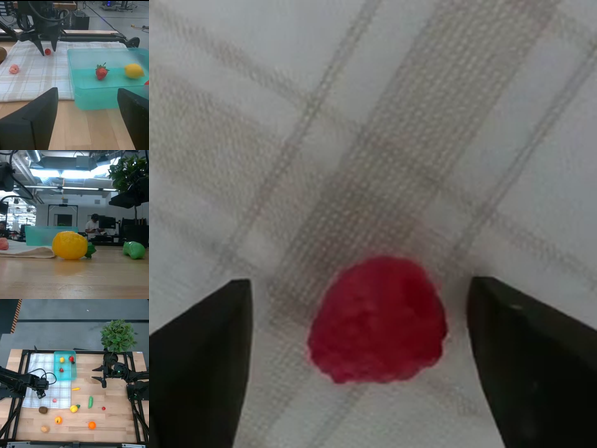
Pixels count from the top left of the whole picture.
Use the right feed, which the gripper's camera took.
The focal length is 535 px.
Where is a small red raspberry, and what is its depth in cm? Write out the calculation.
Position in the image: (378, 319)
Edges: (377, 256), (377, 382)
Size in pixels = 382 − 256 = 126 px
Physical size ≈ 2.3 cm
Distance = focal length × physical size ÷ size in pixels = 535 × 2.3 ÷ 126 = 9.8 cm
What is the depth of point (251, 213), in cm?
10.5
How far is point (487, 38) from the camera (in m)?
0.093
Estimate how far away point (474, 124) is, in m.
0.097
